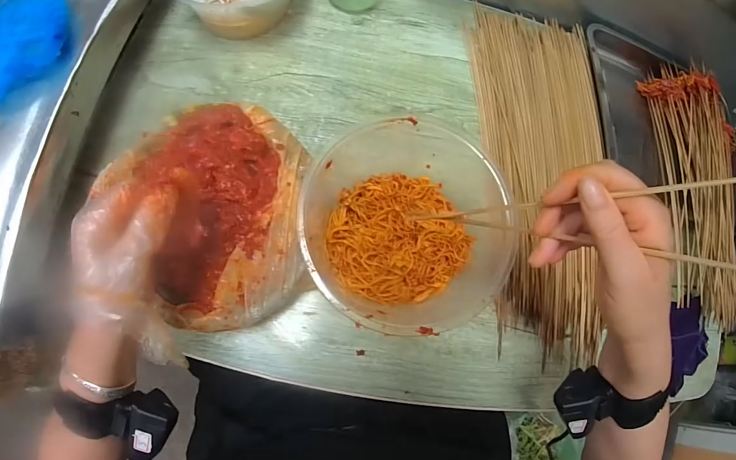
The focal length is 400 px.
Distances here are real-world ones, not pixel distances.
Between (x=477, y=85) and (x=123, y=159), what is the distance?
42.5cm

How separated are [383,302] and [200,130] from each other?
0.769 ft

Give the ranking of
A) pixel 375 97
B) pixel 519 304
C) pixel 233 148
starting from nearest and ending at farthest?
pixel 233 148
pixel 519 304
pixel 375 97

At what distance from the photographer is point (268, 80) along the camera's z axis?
44.0 cm

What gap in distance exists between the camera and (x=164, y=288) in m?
0.331

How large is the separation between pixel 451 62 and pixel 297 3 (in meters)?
0.224

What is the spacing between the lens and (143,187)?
0.233 m

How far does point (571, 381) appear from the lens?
0.825ft

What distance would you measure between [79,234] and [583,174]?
31.4cm

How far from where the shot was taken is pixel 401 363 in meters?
0.387

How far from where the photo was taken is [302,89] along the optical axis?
1.452 ft

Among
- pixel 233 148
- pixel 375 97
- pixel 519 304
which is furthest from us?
pixel 375 97

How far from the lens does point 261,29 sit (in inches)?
16.92

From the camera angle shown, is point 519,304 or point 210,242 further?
point 519,304

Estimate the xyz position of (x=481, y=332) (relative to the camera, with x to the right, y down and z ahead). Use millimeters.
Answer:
(123, 110, 402)

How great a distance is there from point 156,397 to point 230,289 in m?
0.117

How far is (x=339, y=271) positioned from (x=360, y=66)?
0.850 ft

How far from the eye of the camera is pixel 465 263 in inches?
14.00

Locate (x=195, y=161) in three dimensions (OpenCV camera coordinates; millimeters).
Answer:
(-159, -63, 337)

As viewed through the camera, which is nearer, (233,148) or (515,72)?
(233,148)

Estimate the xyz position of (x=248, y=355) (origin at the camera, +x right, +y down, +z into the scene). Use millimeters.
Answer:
(-117, 128, 370)

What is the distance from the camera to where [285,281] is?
1.072 ft
